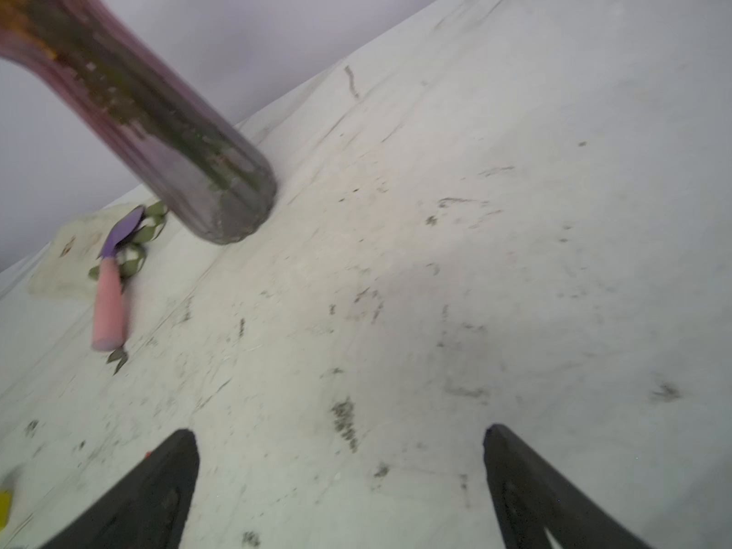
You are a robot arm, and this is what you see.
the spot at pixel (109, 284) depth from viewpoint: 309 millimeters
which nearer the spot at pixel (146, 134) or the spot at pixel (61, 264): The spot at pixel (146, 134)
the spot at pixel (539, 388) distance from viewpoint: 169 millimeters
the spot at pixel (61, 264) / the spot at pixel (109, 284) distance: 199 millimeters
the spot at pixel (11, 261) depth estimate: 514 millimeters
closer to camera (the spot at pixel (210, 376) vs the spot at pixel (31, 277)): The spot at pixel (210, 376)
